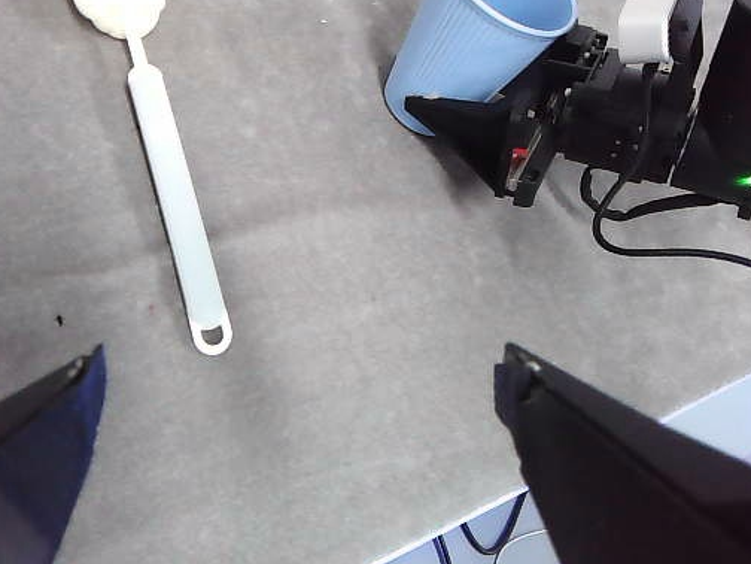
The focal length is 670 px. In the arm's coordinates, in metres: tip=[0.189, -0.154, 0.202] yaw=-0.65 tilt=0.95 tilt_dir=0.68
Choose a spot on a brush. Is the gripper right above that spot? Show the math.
Brush: pixel (164, 172)
Spot straight below the gripper: (158, 526)
Offset right in the image ≈ -0.018 m
Offset up in the image ≈ 0.168 m
Image right, in the arm's axes = (cos(yaw), sin(yaw)) = (cos(-0.65), sin(-0.65)) = (0.796, -0.605)
Image up, in the arm's axes = (-sin(yaw), cos(yaw)) = (0.605, 0.796)
Move = offset right × image right + offset up × image up = -0.018 × (0.796, -0.605) + 0.168 × (0.605, 0.796) = (0.087, 0.145) m
Goal = tip + move = (0.189, -0.154) + (0.087, 0.145) = (0.276, -0.009) m
Length of the move = √(0.087² + 0.145²) = 0.169 m
Lined up (within 0.02 m)? 0.169 ≥ 0.02, so no
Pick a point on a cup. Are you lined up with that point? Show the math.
Cup: pixel (486, 14)
Spot straight below the gripper: (158, 526)
Offset right in the image ≈ 0.124 m
Offset up in the image ≈ 0.230 m
Image right, in the arm's axes = (cos(yaw), sin(yaw)) = (cos(-0.65), sin(-0.65)) = (0.796, -0.605)
Image up, in the arm's axes = (-sin(yaw), cos(yaw)) = (0.605, 0.796)
Move = offset right × image right + offset up × image up = 0.124 × (0.796, -0.605) + 0.230 × (0.605, 0.796) = (0.238, 0.108) m
Goal = tip + move = (0.189, -0.154) + (0.238, 0.108) = (0.427, -0.046) m
Length of the move = √(0.238² + 0.108²) = 0.261 m
Lined up (within 0.02 m)? 0.261 ≥ 0.02, so no
